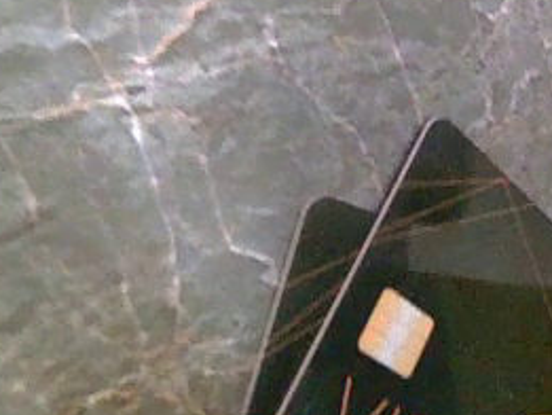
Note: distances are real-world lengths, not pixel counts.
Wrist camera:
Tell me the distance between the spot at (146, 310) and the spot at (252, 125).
Straight line: 23 mm.
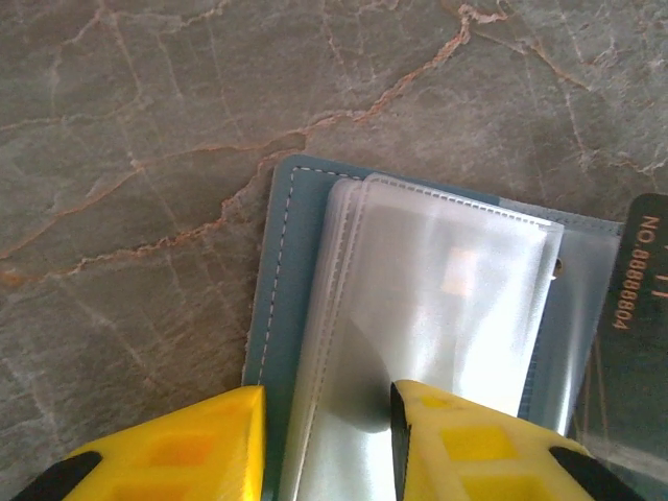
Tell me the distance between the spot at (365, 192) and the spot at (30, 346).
Straight line: 77 mm.
